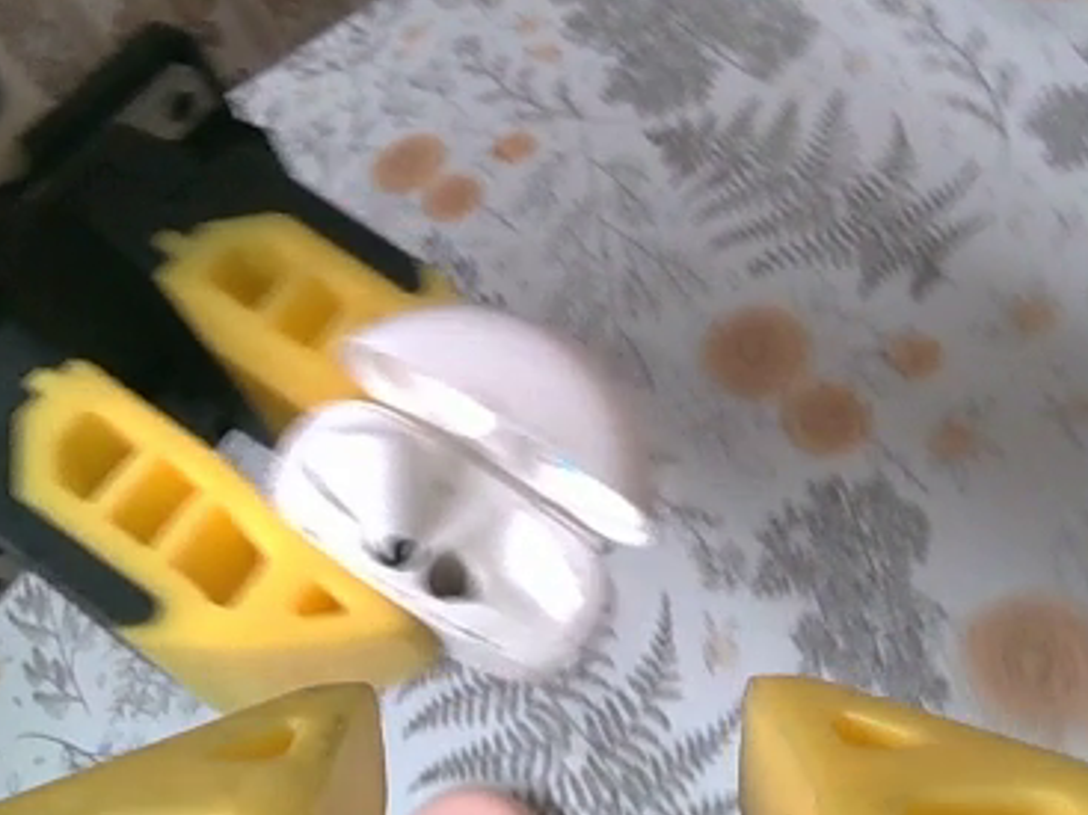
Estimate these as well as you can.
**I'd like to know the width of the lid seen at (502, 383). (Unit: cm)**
1.9 centimetres

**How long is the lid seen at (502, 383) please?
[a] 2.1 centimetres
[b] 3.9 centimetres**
[b]

